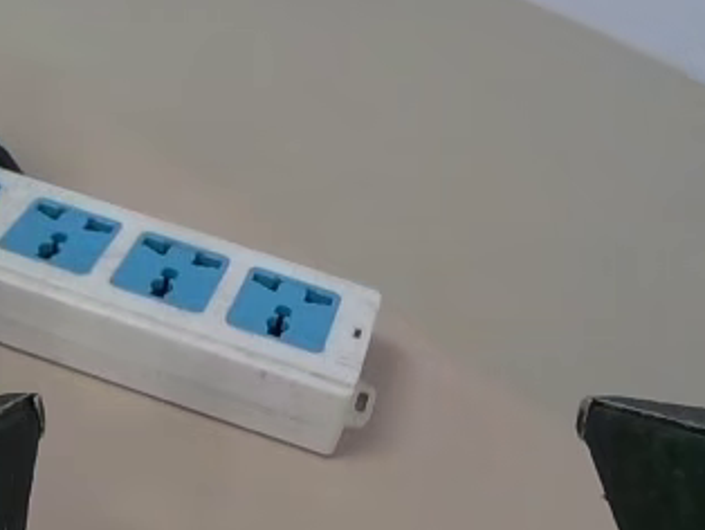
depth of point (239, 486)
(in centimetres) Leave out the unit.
28.5

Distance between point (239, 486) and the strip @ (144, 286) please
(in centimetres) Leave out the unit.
7.4

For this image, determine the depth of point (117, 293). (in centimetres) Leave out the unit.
29.1

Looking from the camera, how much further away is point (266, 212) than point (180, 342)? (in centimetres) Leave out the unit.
12.1

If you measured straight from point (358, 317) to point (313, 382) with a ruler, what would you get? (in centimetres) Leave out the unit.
3.8

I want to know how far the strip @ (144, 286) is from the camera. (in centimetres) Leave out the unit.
29.7

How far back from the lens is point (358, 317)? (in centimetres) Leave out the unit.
32.0

